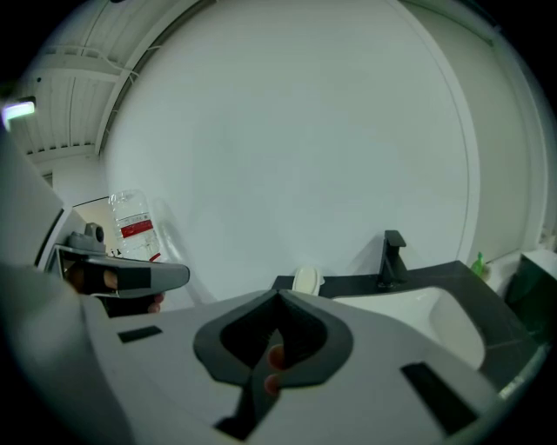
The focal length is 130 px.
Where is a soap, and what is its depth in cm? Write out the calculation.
Location: (305, 279)
Opposite edges: (294, 277), (323, 283)
Span in pixels = √((323 - 294)² + (283 - 277)²) = 30 px
True span ≈ 8.9 cm
Distance = focal length × true span / span in pixels = 130 × 8.9 / 30 = 38.6 cm
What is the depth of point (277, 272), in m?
0.505
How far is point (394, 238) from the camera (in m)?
0.276
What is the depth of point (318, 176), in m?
0.360
